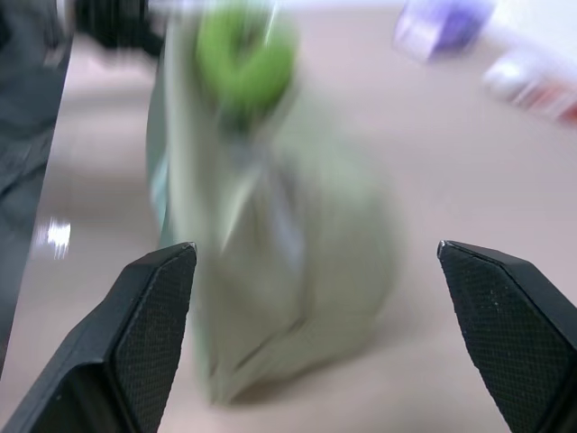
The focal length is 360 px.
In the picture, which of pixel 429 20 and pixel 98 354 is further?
pixel 429 20

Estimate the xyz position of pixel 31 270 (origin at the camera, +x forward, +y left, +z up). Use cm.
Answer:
(27.3, 19.6, -4.1)

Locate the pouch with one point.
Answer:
(279, 271)

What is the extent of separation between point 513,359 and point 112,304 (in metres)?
0.080

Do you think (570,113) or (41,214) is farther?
(570,113)

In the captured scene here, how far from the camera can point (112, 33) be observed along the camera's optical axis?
25.1 cm

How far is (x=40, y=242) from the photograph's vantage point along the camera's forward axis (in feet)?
0.952

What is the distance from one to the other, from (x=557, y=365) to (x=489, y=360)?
0.020 m

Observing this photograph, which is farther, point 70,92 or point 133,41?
point 70,92

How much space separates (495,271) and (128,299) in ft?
0.251

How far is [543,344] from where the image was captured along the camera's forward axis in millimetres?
63

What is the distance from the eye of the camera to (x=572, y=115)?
0.472 m

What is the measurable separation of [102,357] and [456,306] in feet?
0.277

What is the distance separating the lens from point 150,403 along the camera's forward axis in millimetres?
69

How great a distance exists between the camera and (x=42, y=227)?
30.1 centimetres

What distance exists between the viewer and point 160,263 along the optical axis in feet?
0.258

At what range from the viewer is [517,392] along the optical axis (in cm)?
7.0

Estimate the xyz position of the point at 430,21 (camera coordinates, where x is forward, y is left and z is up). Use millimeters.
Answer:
(566, -236, 316)
